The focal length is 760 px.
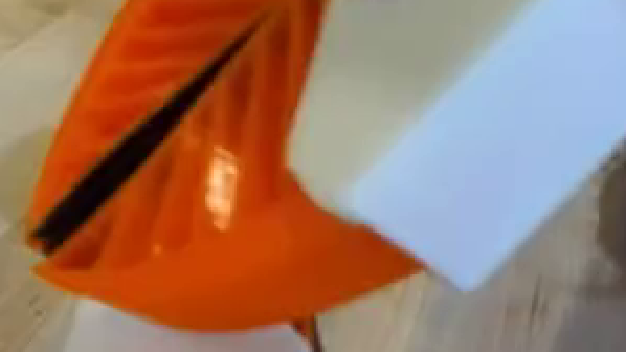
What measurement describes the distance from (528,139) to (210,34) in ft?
0.216

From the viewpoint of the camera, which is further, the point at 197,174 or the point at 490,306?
the point at 490,306

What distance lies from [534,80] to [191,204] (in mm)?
57

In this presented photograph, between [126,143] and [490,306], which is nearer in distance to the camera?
[126,143]

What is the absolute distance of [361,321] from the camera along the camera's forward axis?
358mm

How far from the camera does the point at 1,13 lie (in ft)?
1.637

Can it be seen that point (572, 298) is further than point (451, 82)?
Yes

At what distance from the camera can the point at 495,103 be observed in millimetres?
99

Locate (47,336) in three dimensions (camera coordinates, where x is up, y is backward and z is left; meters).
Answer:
(-0.066, -0.325, 0.111)

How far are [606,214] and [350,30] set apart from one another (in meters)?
0.378

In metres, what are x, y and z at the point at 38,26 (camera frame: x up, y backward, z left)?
(0.099, -0.496, 0.181)

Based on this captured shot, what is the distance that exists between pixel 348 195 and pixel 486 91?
0.022 meters

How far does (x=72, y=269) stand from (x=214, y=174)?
33mm

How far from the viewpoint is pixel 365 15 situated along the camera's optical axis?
108mm

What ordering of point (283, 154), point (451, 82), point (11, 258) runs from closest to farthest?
point (451, 82) → point (283, 154) → point (11, 258)

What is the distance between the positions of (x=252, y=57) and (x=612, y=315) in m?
0.316

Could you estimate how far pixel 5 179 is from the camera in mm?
388

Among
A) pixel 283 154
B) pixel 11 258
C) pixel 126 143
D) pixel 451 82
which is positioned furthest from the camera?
pixel 11 258

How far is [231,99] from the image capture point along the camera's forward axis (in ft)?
0.419

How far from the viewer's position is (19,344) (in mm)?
321

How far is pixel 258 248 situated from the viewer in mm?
116

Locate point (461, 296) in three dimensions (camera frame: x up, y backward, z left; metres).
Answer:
(-0.059, -0.383, -0.073)

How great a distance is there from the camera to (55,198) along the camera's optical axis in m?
0.147
